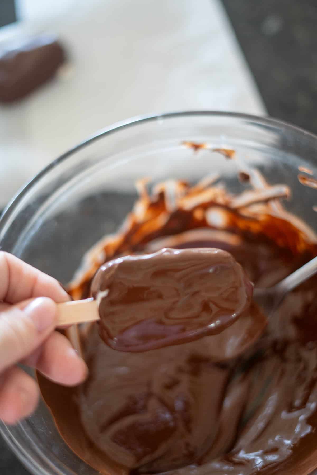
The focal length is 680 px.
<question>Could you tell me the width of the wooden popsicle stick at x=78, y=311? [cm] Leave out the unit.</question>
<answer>1.2</answer>
